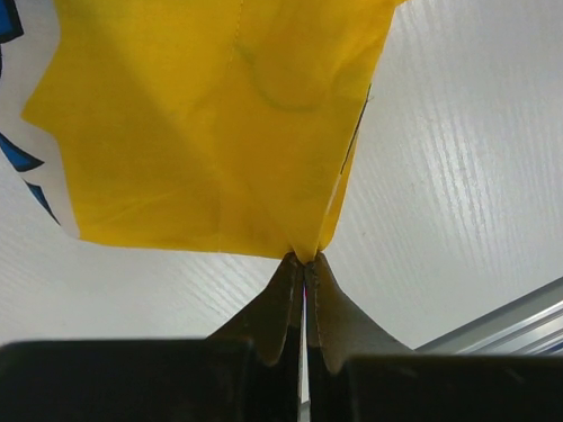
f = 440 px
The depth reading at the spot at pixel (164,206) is 6.4 inches.
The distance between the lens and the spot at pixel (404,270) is 9.2 inches.
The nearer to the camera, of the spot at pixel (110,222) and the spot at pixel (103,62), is the spot at pixel (103,62).
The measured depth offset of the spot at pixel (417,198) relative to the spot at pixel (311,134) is 2.1 inches.
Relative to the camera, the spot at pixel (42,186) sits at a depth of 5.9 inches.
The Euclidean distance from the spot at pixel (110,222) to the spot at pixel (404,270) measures 5.9 inches.
